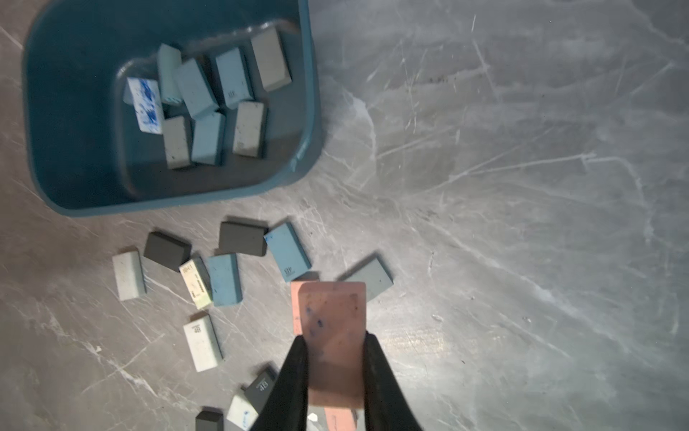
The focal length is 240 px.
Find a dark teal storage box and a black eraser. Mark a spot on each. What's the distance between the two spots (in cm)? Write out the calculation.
Dark teal storage box: pixel (97, 163), depth ≈ 23.7 cm
Black eraser: pixel (166, 250), depth ≈ 23.8 cm
Offset in the image plane ≈ 10.4 cm
Depth offset = 23.8 - 23.7 = 0.1 cm
Distance = √(offset in the image plane² + depth offset²) = √(10.4² + 0.1²) = 10.4 cm
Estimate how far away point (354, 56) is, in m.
0.210
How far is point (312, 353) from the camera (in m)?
0.089
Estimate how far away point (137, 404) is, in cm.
25.8
